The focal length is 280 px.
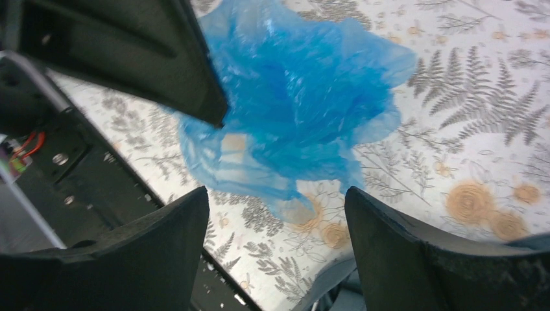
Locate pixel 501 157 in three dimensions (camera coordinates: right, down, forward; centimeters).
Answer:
(23.4, -0.2, 29.0)

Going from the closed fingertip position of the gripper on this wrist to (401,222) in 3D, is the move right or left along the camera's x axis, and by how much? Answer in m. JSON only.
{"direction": "right", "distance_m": 0.042}

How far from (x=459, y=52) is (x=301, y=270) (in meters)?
0.298

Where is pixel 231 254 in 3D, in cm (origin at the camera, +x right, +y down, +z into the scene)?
(-5.2, 10.9, 31.8)

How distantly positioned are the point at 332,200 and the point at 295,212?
0.142ft

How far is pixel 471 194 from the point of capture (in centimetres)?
29.0

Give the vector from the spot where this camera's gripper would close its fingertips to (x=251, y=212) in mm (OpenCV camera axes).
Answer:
(-29, 44, 172)

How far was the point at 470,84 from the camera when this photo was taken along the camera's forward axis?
303mm

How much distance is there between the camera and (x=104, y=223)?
0.342 metres

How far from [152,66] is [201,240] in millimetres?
82

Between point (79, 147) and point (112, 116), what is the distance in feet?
0.186

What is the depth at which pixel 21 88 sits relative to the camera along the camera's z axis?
0.383 meters

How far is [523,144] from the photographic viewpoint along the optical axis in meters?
0.288

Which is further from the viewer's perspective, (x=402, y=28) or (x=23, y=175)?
(x=23, y=175)

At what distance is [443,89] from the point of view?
1.007 feet

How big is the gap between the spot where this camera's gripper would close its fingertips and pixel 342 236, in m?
0.182

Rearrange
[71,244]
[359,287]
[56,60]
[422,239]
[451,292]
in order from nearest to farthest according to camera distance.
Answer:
[451,292], [422,239], [56,60], [359,287], [71,244]

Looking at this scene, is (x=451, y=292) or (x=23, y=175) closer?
(x=451, y=292)

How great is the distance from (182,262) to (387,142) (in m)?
0.262

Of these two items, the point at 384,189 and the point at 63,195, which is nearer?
the point at 384,189

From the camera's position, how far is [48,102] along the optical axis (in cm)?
37.5

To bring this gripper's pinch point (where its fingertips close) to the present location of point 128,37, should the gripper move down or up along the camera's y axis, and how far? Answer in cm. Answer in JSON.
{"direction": "up", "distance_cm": 6.6}

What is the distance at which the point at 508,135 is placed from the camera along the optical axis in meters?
0.291

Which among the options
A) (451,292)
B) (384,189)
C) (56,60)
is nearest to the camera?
(451,292)

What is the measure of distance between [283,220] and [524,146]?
0.866 feet

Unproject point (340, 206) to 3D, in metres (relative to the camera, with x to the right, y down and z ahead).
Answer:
(0.068, 0.052, 0.308)

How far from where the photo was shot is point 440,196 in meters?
0.294
